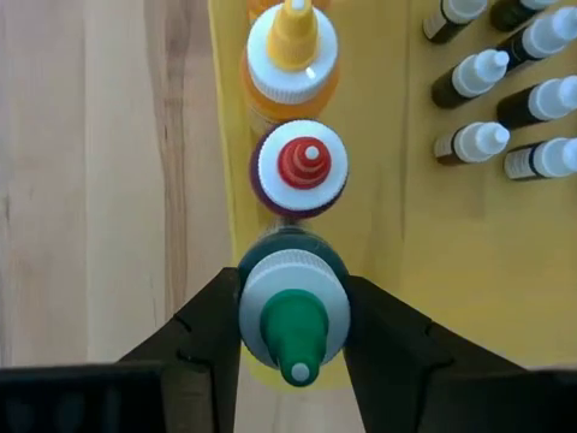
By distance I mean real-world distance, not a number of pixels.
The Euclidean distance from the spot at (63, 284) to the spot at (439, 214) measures 21.2 centimeters.
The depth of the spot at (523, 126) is 21.0 centimeters.
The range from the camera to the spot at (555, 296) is 22.5 centimeters.
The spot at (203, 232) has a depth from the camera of 21.2 centimeters.
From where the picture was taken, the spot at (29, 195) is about 20.5 centimeters away.
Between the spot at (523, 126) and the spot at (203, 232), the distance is 17.7 centimeters.
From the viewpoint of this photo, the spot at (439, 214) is 21.9 centimeters away.
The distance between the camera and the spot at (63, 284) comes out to 20.8 centimeters.
